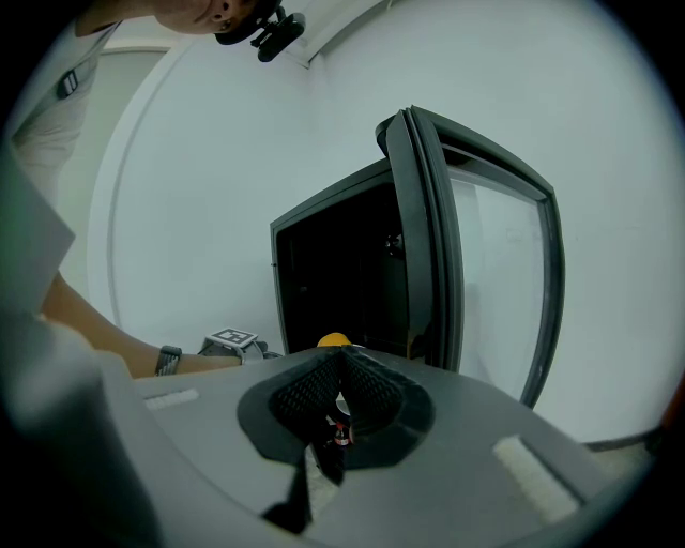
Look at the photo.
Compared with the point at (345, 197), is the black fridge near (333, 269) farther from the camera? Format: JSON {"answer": true}
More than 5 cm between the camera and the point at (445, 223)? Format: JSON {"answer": true}
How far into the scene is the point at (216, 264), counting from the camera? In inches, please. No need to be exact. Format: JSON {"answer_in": 19}
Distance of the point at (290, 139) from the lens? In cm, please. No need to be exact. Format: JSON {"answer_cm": 69}
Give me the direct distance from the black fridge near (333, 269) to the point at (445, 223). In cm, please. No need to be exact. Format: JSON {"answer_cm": 40}
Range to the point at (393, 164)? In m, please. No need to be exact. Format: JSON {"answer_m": 0.12}
